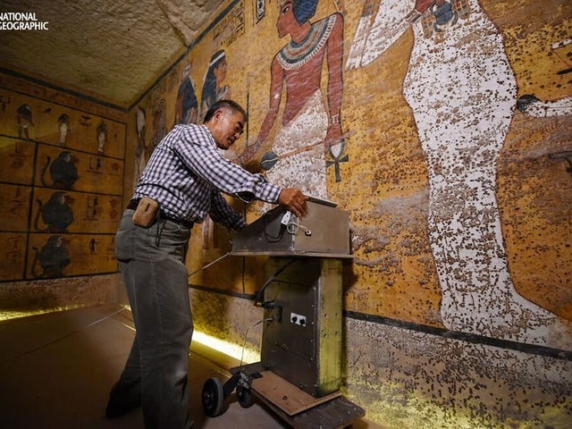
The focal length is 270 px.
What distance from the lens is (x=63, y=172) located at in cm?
440

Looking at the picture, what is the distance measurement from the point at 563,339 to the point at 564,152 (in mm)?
744

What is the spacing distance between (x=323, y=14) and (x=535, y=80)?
4.96 ft

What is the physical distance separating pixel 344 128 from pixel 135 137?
445cm

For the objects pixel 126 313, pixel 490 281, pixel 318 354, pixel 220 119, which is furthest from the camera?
pixel 126 313

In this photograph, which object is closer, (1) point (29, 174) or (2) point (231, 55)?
(2) point (231, 55)

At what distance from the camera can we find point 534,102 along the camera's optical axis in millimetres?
1154

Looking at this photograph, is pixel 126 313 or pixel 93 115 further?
pixel 93 115

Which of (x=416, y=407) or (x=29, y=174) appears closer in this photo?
(x=416, y=407)

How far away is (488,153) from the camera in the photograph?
1.26m

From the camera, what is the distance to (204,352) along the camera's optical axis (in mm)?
2589

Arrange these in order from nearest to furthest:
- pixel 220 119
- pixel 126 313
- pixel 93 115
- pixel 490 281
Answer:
1. pixel 490 281
2. pixel 220 119
3. pixel 126 313
4. pixel 93 115

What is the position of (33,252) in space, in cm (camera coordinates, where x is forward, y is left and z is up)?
(410, 381, -57)

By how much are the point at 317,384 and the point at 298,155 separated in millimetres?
1537

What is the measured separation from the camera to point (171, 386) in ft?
4.05

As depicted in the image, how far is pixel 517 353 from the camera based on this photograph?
1.13 meters

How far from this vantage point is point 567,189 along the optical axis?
1064 millimetres

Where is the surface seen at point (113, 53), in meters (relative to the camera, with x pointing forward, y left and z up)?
(3.97, 2.54, 2.37)

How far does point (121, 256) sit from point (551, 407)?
2.02 m

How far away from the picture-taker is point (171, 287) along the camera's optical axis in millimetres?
1332

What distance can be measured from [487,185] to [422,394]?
1.09m

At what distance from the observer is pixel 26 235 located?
405 cm

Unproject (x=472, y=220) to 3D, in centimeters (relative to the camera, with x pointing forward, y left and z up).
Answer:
(129, -90, -3)
